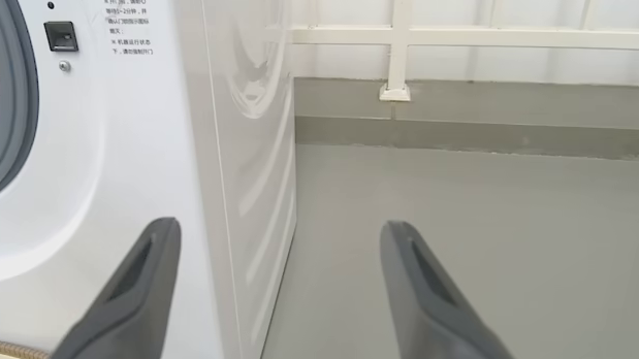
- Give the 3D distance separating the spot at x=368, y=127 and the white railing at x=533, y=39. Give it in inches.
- Approximately 15.5 inches.
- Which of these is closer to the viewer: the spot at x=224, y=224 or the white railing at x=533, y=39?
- The spot at x=224, y=224.
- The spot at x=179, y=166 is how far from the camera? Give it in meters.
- Approximately 0.363 meters.
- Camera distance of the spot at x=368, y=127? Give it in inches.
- Approximately 44.7 inches.
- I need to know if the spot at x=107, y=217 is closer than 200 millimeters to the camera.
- Nope.
